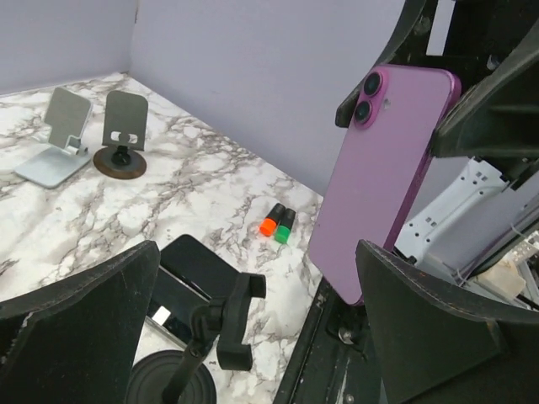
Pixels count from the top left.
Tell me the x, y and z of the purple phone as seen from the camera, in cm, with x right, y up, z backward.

(6.7, 2.8, -19.6)

